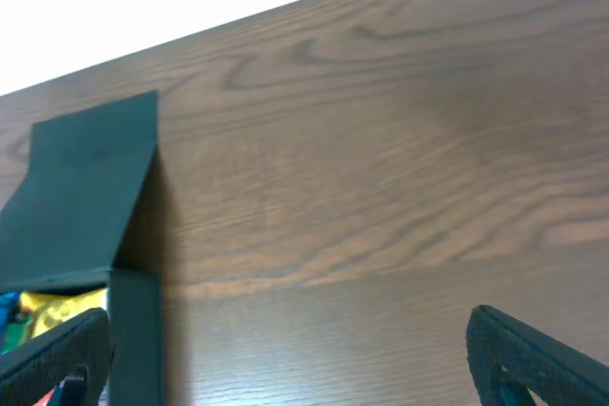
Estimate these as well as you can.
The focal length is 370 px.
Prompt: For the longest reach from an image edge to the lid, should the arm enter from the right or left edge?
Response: Right.

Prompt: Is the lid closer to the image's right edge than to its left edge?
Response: No.

